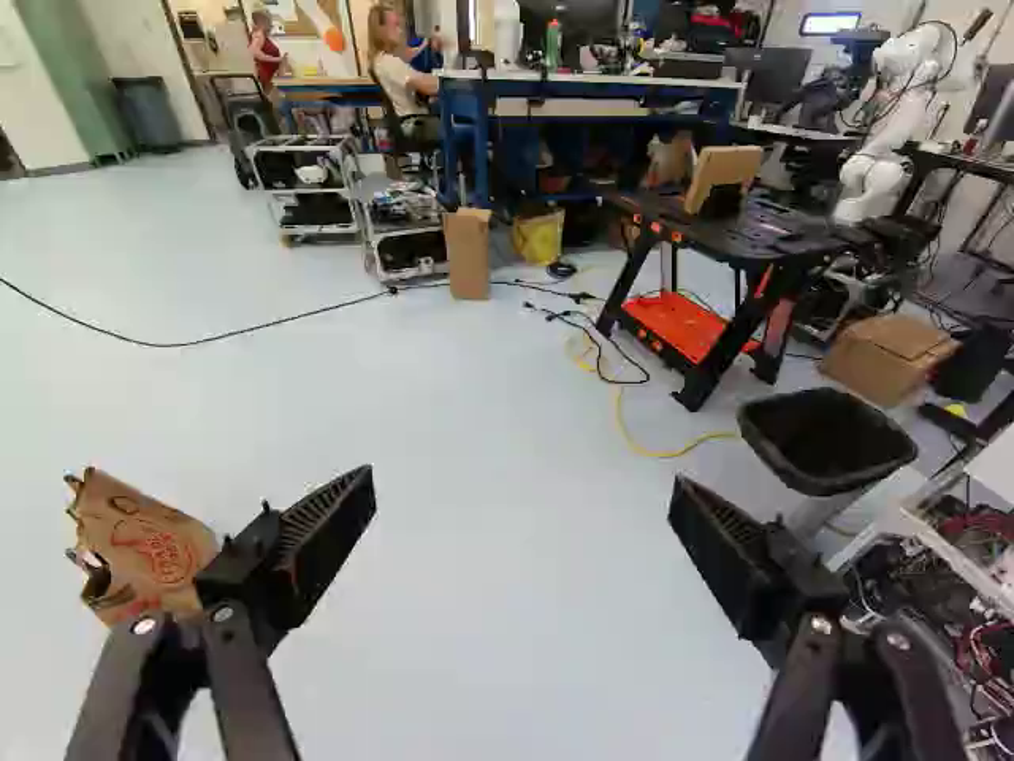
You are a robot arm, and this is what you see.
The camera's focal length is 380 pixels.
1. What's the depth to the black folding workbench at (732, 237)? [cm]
130.4 cm
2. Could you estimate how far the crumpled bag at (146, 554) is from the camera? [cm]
82.7 cm
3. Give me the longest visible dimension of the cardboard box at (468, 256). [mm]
491 mm
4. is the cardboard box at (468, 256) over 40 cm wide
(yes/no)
No
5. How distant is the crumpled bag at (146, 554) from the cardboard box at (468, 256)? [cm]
183.9 cm
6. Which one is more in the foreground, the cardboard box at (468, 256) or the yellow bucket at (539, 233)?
The cardboard box
